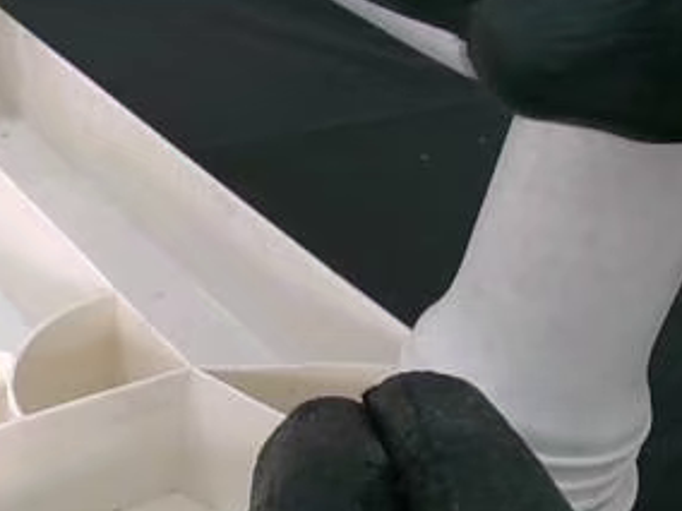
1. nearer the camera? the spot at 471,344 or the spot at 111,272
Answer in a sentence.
The spot at 471,344 is nearer.
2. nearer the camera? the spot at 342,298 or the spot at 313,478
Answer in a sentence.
The spot at 313,478 is nearer.
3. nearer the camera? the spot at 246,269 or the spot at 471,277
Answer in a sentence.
The spot at 471,277 is nearer.
